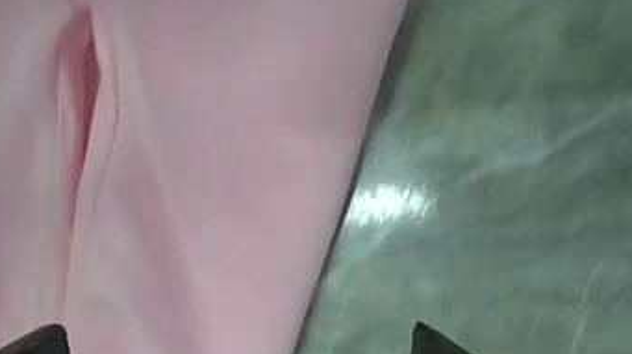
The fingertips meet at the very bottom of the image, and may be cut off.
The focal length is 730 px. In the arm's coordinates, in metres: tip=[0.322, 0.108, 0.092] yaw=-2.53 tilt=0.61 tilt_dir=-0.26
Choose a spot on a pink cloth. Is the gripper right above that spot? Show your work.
Pink cloth: at (88, 39)
Going straight down, the gripper lands at: (357, 215)
Error right in the picture ≈ -0.089 m
Error up in the picture ≈ 0.047 m
Picture right, in the arm's axes = (cos(yaw), sin(yaw)) = (cos(-2.53), sin(-2.53)) = (-0.819, -0.574)
Picture up, in the arm's axes = (-sin(yaw), cos(yaw)) = (0.574, -0.819)
Move = error right × picture right + error up × picture up = -0.089 × (-0.819, -0.574) + 0.047 × (0.574, -0.819) = (0.100, 0.013) m
New position = tip + move = (0.322, 0.108) + (0.100, 0.013) = (0.422, 0.121) m
Distance to move = √(0.100² + 0.013²) = 0.101 m
Lined up (within 0.02 m)? 0.101 ≥ 0.02, so no
